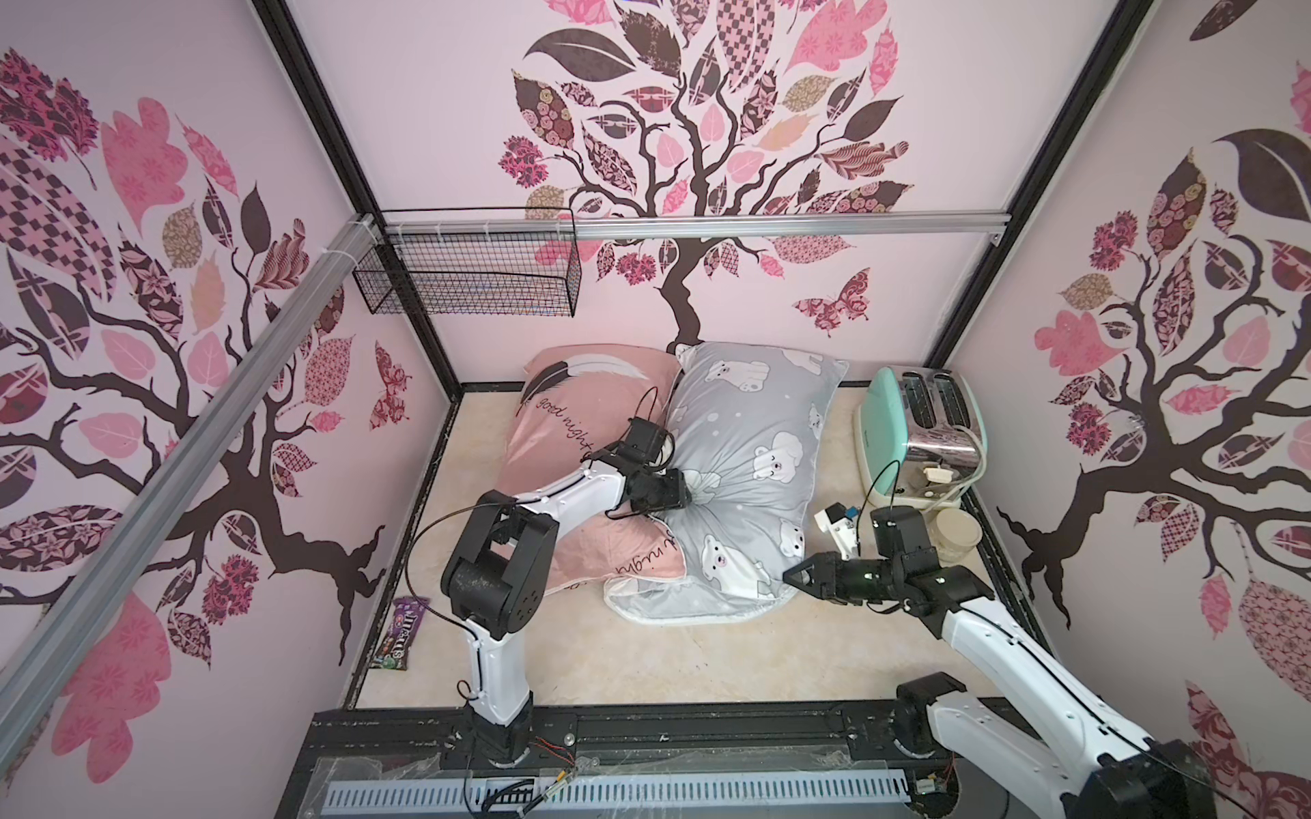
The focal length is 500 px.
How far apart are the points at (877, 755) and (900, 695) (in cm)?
11.7
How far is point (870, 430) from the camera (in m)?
1.07
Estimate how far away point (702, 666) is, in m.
0.83
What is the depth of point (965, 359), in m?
1.15
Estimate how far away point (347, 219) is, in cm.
87.4
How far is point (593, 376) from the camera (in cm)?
105.1
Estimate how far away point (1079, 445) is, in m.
0.82
